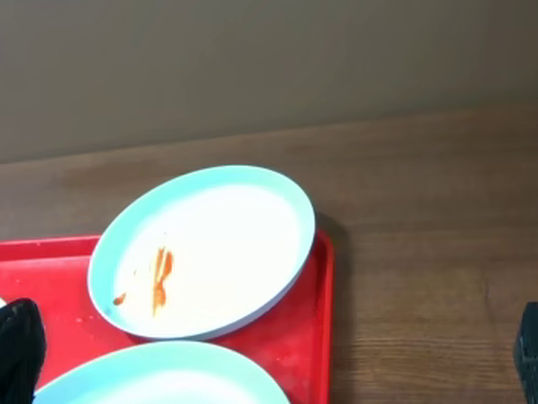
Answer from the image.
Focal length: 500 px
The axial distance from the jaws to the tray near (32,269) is 287 mm.
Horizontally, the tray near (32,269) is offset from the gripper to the left.
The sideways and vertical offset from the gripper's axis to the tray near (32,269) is 228 mm to the left and 220 mm down.
